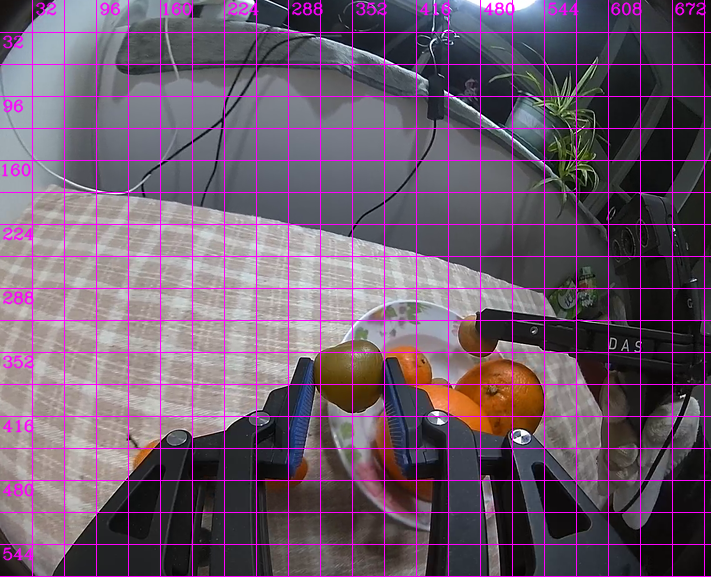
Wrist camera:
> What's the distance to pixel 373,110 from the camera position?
32.8 cm
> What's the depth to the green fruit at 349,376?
10.7 cm
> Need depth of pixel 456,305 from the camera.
30.9 cm
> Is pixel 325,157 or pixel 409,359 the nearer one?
pixel 409,359
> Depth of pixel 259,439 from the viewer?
7.0 cm
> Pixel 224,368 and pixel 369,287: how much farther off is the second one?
10.7 cm
